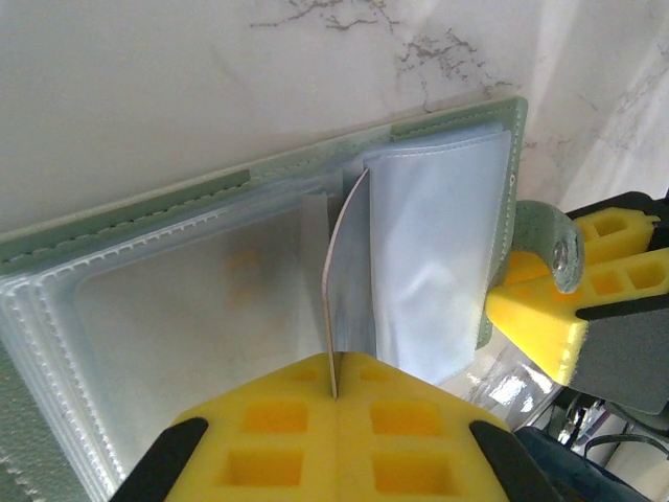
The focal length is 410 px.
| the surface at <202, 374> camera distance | 10cm |
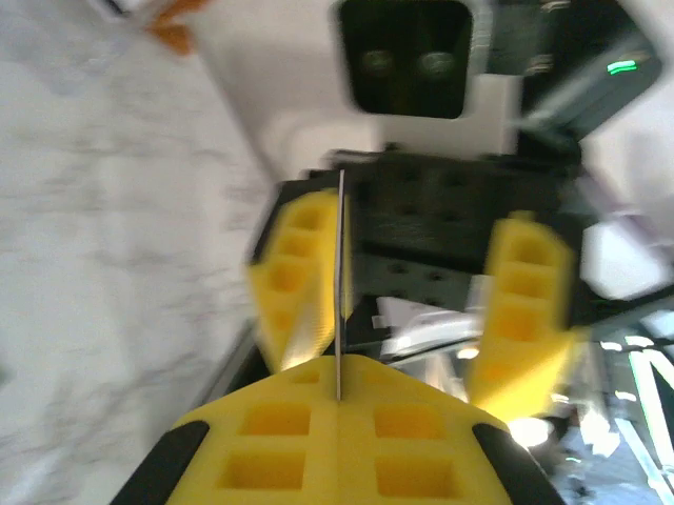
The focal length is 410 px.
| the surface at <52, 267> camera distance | 29cm |
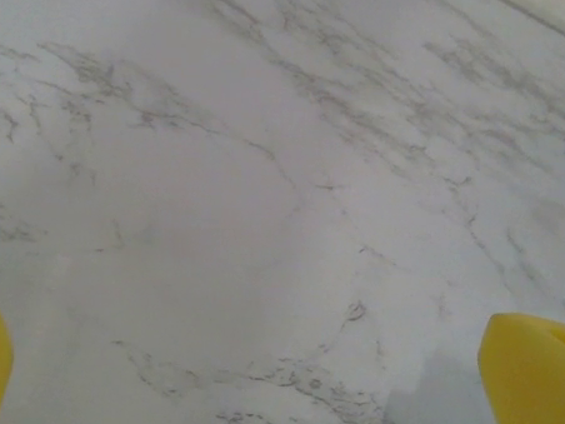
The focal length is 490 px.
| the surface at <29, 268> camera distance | 18cm |
